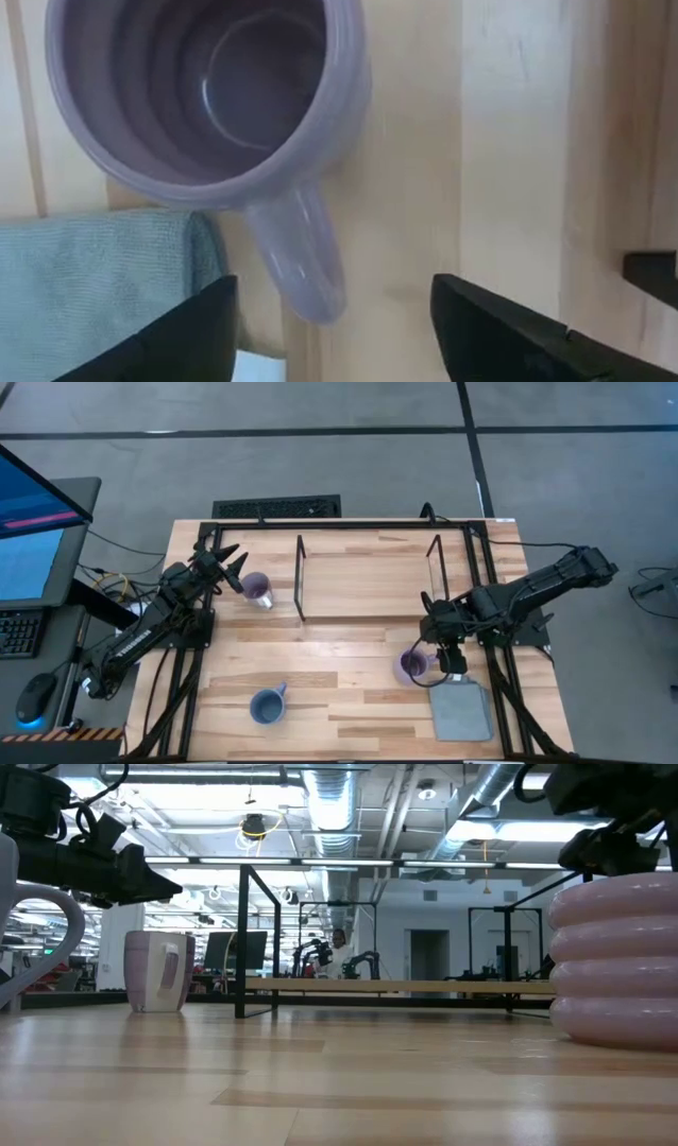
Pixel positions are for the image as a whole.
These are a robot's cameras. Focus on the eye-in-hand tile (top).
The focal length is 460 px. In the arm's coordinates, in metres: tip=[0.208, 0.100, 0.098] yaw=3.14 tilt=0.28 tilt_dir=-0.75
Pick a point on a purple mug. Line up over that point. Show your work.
Purple mug: at (209, 75)
Where the gripper would land: (362, 212)
Offset right in the picture ≈ -0.070 m
Offset up in the picture ≈ 0.063 m
Picture right, in the arm's axes = (cos(yaw), sin(yaw)) = (cos(3.14), sin(3.14)) = (-1.000, 0.002)
Picture up, in the arm's axes = (-sin(yaw), cos(yaw)) = (-0.002, -1.000)
Move = offset right × picture right + offset up × picture up = -0.070 × (-1.000, 0.002) + 0.063 × (-0.002, -1.000) = (0.070, -0.063) m
Target = tip + move = (0.208, 0.100) + (0.070, -0.063) = (0.278, 0.037) m
Distance to move = √(0.070² + (-0.063)²) = 0.094 m
Lined up already (within 0.02 m)? 0.094 ≥ 0.02, so no
